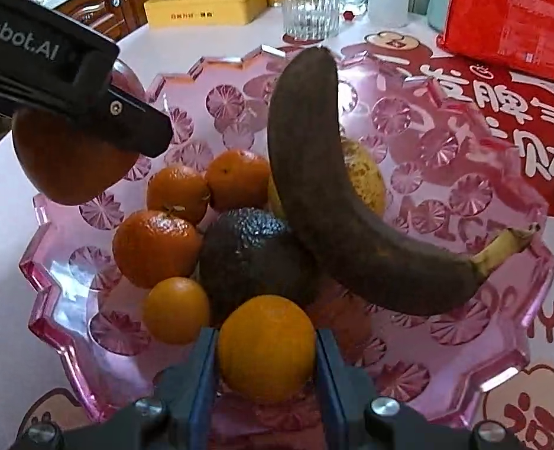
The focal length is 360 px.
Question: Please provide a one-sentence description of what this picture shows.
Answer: A pink, scalloped glass bowl on a table contains several orange citrus fruits, a dark avocado, a blackened banana and a partly hidden yellowish fruit, with dark gripper parts visible at the lower and upper-left edges.

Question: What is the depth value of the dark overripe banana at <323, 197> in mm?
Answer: Approximately 147 mm.

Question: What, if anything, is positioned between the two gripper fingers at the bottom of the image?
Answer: A round orange fruit is between the fingers.

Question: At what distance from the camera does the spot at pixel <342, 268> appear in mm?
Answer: It's 151 mm away.

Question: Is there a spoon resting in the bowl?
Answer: No, there is not.

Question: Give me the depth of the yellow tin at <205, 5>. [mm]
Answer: Somewhere near 471 mm.

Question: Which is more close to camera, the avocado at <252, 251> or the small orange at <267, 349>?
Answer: Pretty sure it's the small orange.

